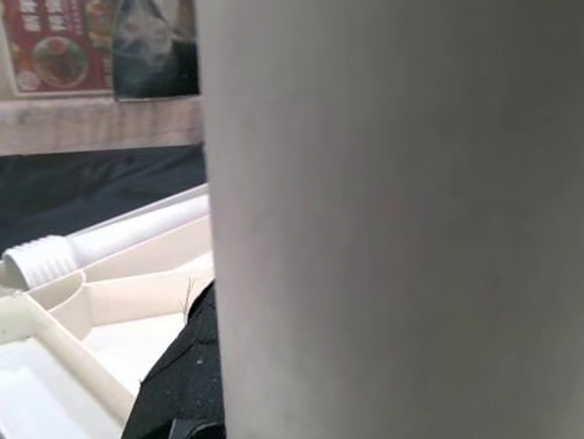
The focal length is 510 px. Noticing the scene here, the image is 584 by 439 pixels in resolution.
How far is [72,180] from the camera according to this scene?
1.956 ft

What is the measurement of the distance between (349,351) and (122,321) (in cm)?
32.7

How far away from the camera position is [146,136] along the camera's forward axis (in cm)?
95.6

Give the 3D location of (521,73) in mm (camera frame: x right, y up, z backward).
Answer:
(19, 12, -40)

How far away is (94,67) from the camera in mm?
945

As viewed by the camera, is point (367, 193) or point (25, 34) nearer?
point (367, 193)

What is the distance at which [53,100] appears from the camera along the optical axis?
3.109 feet

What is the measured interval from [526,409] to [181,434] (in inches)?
1.58

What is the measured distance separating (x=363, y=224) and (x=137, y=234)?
14.69 inches

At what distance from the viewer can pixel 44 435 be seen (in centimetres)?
26.6

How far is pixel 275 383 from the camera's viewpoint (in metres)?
0.058

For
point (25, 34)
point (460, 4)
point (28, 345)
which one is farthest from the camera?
point (25, 34)

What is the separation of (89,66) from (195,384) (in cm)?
99.4

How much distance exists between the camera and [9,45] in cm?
91.5

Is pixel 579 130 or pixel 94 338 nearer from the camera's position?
pixel 579 130

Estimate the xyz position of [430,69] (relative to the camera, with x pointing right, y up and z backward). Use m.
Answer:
(0.011, 0.012, -0.041)

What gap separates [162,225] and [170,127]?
589mm

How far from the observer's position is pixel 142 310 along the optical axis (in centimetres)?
35.4

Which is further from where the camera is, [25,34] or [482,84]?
[25,34]

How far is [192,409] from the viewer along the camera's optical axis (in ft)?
0.216

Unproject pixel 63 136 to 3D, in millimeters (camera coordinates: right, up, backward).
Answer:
(-416, 152, -936)

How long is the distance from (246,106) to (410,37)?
0.054ft

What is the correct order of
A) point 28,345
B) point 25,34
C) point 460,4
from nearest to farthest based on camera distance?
point 460,4
point 28,345
point 25,34
